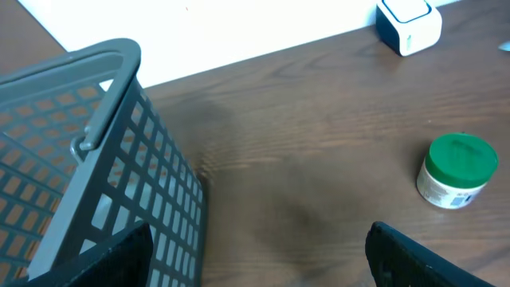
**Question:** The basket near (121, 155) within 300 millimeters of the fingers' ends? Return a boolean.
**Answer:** True

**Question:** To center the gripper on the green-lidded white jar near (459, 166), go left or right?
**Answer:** Right

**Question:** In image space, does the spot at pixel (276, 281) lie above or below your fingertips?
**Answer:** Below

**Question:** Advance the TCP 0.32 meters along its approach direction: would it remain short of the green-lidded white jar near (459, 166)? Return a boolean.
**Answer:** False

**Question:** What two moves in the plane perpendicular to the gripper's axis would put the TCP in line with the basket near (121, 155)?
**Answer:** Left by 121 millimeters, then down by 38 millimeters

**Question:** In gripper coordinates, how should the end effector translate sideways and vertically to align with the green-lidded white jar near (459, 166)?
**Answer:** Right by 232 millimeters, then down by 80 millimeters

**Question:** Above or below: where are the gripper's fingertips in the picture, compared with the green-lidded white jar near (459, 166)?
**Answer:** Below

